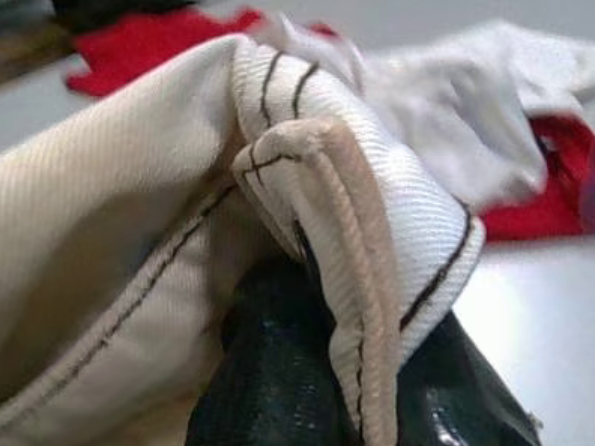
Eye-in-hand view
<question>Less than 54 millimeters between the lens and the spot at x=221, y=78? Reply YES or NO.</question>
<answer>NO</answer>
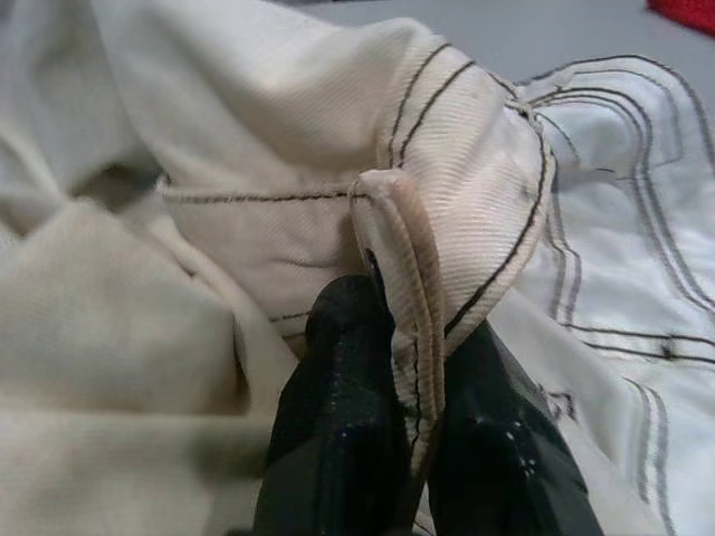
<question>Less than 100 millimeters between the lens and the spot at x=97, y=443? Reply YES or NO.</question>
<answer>YES</answer>
